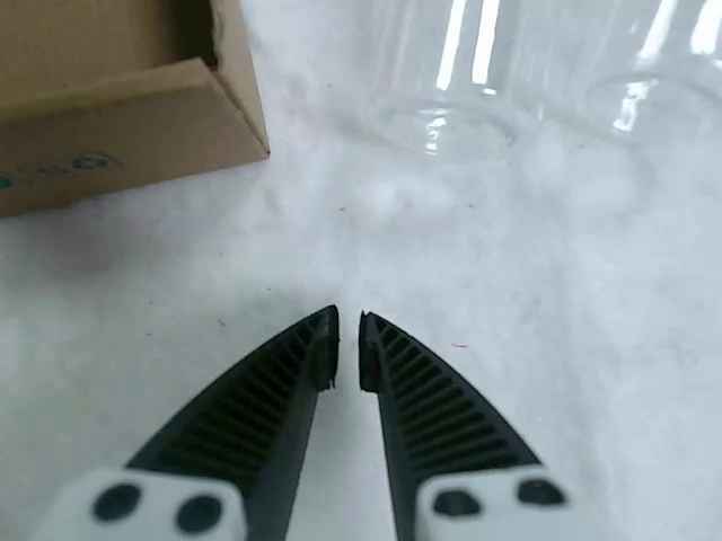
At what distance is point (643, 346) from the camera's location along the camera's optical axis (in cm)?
18.9

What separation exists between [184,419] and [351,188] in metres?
0.117

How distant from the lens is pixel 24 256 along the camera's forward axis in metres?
0.187

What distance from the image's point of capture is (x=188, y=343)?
0.605ft

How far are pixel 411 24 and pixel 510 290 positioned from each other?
111mm

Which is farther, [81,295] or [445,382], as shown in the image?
[81,295]

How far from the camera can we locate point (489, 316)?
0.188m

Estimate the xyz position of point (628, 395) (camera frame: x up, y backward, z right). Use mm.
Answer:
(-45, -186, 94)

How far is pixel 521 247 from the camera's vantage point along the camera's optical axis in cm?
19.1

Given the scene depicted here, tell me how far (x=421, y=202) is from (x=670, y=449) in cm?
12.8

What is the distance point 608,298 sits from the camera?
0.624 ft

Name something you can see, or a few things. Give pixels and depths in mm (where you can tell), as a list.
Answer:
- cardboard box (114, 135)
- white table (542, 293): 190 mm

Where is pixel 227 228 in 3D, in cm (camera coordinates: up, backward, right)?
(1.6, -18.9, -5.3)

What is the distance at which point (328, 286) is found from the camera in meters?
0.187

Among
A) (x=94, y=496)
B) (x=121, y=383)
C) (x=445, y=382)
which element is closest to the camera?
(x=94, y=496)

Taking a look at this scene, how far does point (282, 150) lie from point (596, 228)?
0.403 feet

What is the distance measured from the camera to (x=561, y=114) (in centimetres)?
20.4

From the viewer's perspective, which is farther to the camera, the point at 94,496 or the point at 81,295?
the point at 81,295
